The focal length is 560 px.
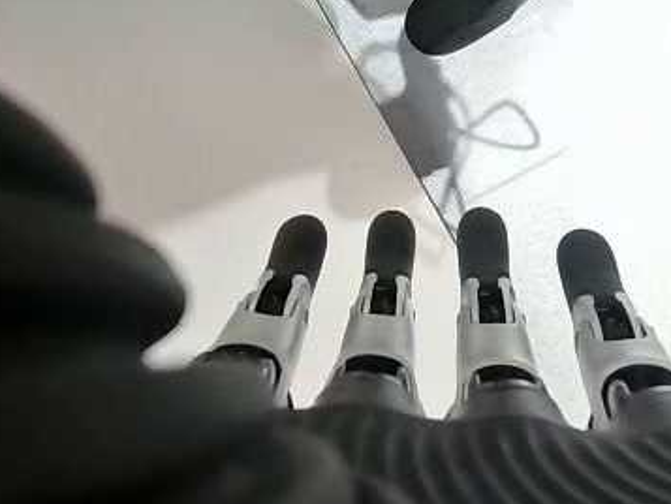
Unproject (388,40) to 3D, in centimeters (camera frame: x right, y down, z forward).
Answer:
(5.3, -21.2, 55.4)

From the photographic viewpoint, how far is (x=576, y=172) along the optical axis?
1.698ft

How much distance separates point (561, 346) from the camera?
0.56m

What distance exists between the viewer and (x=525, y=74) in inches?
20.30

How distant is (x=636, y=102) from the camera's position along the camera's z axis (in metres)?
0.49

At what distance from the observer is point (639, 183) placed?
1.640 ft

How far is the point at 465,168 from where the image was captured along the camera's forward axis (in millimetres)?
554

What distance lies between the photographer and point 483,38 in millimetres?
522

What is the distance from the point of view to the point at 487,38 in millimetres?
521

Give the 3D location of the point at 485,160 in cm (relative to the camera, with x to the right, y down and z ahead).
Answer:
(15.0, -9.1, 54.5)

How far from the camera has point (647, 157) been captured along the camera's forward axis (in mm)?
493
